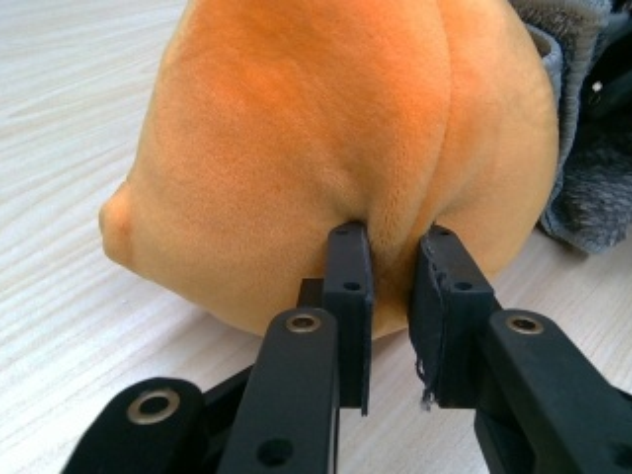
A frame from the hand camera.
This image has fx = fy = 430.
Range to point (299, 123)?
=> 0.093 meters
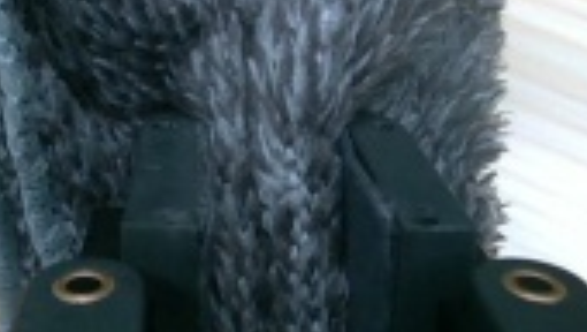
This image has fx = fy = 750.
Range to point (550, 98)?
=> 0.236 meters
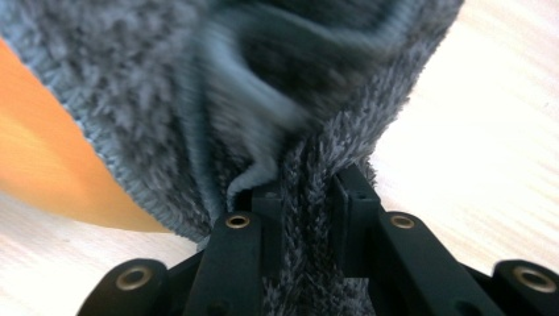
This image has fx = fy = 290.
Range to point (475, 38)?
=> 0.200 meters
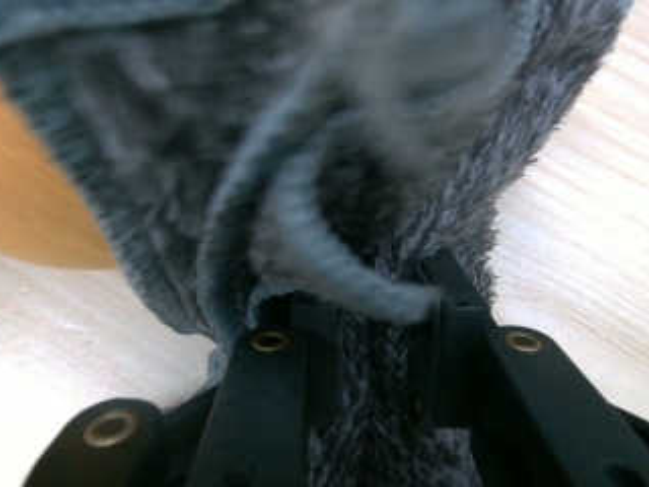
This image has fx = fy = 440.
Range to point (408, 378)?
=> 0.089 meters
